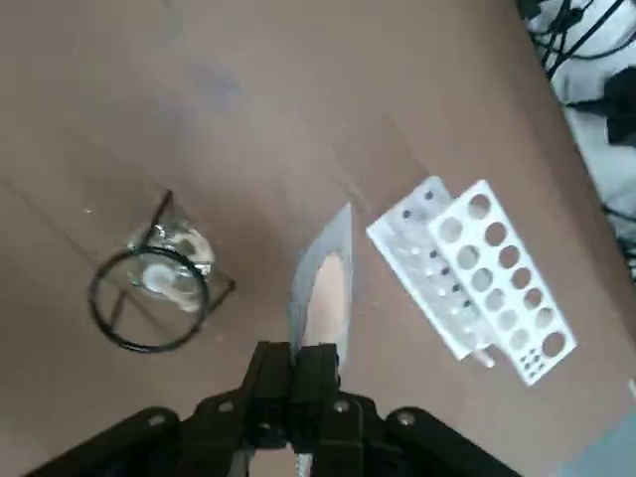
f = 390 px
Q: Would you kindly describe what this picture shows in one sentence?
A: A black gripper hangs over a brown surface holding a white rack with holes, a black ring stand over a clear glass item, and a strip of grey tape, with dark cables off to one side.
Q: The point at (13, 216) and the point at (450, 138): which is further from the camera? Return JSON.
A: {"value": "point at (450, 138)"}
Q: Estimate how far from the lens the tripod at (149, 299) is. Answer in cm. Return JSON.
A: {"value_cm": 39.6}
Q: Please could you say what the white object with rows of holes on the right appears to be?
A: A test tube rack
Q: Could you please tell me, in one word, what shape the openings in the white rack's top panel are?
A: Round
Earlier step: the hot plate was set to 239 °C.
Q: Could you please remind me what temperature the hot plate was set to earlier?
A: The hot plate was set to 239 °C.
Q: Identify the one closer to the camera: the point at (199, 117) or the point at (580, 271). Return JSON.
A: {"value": "point at (199, 117)"}
